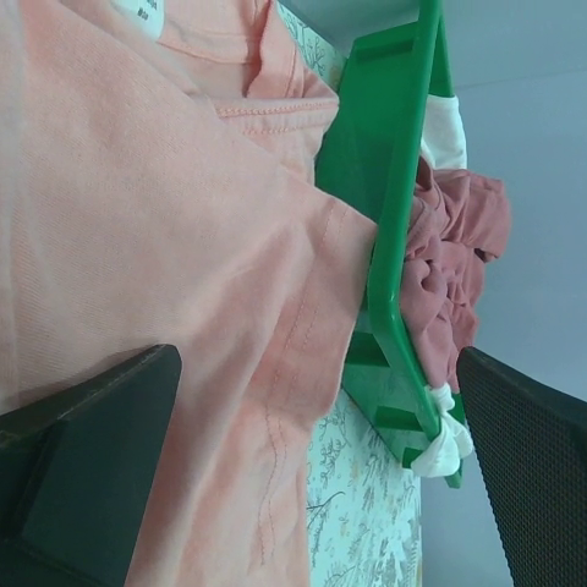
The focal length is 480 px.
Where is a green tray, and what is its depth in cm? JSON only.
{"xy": [396, 66], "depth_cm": 29.1}
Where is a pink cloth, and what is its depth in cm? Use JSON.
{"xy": [456, 259], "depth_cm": 38.0}
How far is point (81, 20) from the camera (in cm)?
12.6
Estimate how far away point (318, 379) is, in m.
0.202
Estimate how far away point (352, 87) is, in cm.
30.3
